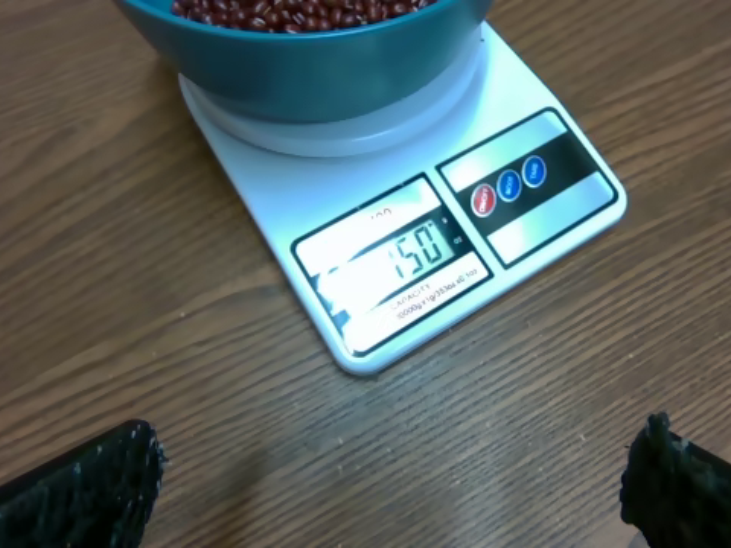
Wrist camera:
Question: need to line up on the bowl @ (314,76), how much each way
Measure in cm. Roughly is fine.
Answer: 3 left and 6 up

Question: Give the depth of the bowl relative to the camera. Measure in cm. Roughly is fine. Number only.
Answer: 16

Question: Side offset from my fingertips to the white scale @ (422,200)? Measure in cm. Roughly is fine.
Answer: 1 right

